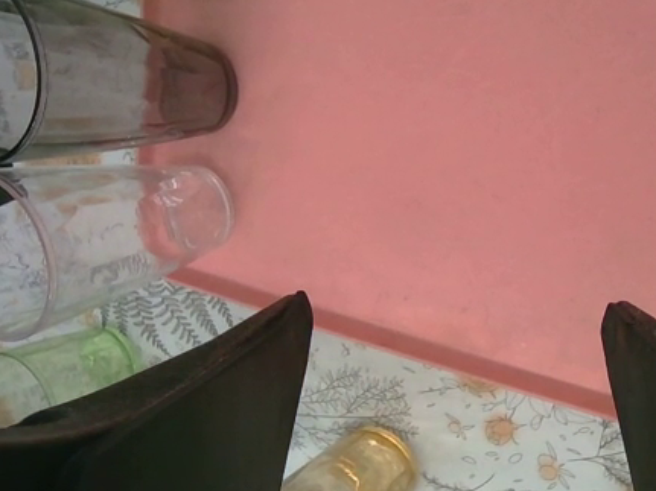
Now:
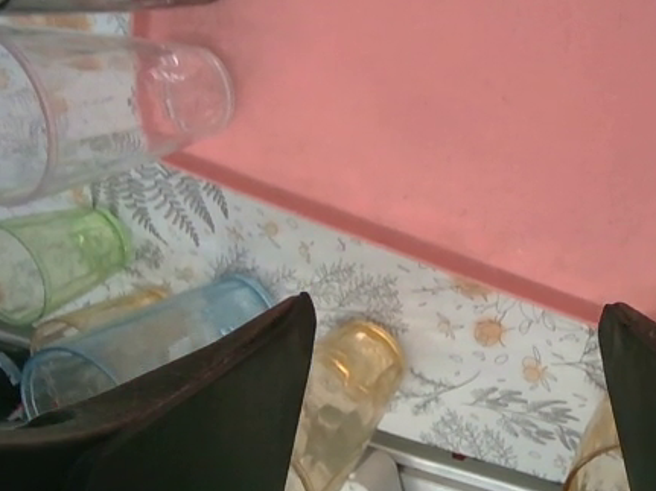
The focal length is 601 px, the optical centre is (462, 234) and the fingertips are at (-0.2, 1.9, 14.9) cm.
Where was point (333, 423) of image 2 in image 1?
out of view
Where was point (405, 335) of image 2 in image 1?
[415, 438]
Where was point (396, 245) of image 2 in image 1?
[400, 347]
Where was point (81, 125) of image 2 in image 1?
[86, 253]
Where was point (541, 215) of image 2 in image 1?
[541, 307]
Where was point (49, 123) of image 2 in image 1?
[50, 256]
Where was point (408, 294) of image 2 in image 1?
[416, 395]
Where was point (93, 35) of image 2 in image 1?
[100, 166]
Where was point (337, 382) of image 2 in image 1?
out of view
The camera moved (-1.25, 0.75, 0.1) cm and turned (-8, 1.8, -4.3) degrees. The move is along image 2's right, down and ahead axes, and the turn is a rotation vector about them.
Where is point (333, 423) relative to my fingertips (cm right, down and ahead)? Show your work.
In image 1: out of view, so can't triangulate
Estimated depth ≈ 31.4 cm
Right of the camera = (x - centre x) · depth / focal length = (333 - 462) · 31.4 / 601 = -6.7 cm
Down from the camera = (y - centre y) · depth / focal length = (423 - 234) · 31.4 / 601 = 9.9 cm
Offset = (right, down, depth) - fingertips = (-6.7, 9.9, 31.4) - (-0.2, 1.9, 14.9) = (-6.5, 8.0, 16.5) cm
Would the fingertips close on that exact spot? no
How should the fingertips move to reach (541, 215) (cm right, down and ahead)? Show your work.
In image 1: (541, 307)
Lens distortion: small
Without the rotation = (541, 307) rotated by (8, -1.8, 4.3) degrees = (519, 228)
Shift in x = 519 - 541 = -22 px
Pixels from centre = 519 - 462 = 57 px
Depth = (focal length · move right - pixels from centre · move ahead) / shift = (601 · (-1.25) - 57 · 0.1) / (-22) = (-751.25 - 5.7) / (-22) = -756.95 / (-22) = 34.4 cm
Right of the camera = (x - centre x) · depth / focal length = (541 - 462) · 34.4 / 601 = 4.5 cm
Down from the camera = (y - centre y) · depth / focal length = (215 - 234) · 34.4 / 601 = -1.1 cm
Offset = (right, down, depth) - fingertips = (4.5, -1.1, 34.4) - (-0.2, 1.9, 14.9) = (4.7, -3.0, 19.5) cm
Would the fingertips close on that exact spot? no
